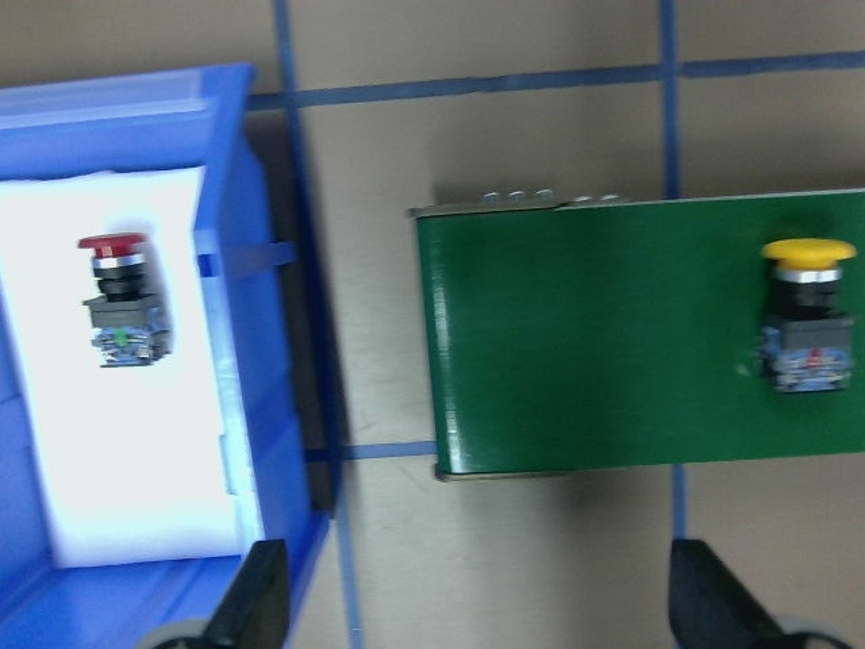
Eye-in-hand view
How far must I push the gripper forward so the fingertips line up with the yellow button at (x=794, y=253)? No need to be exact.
7 inches

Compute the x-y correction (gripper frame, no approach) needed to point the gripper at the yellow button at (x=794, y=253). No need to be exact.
right: 7 inches; up: 3 inches

